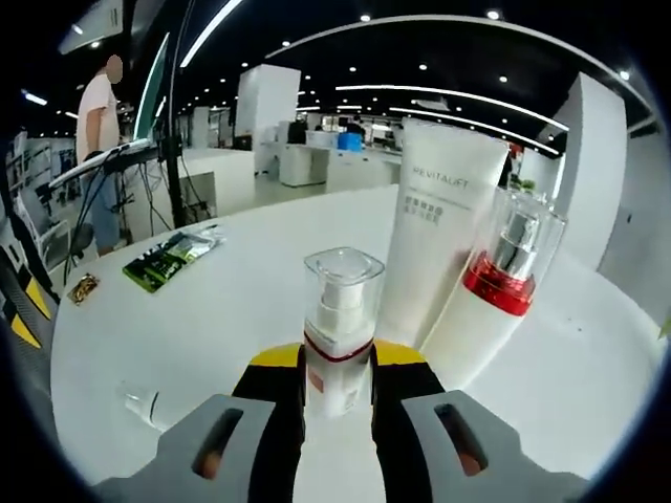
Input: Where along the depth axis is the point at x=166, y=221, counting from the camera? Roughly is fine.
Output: 1.4 m.
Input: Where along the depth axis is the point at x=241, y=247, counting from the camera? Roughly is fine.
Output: 0.3 m.
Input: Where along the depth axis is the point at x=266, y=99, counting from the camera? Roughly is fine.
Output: 3.6 m.
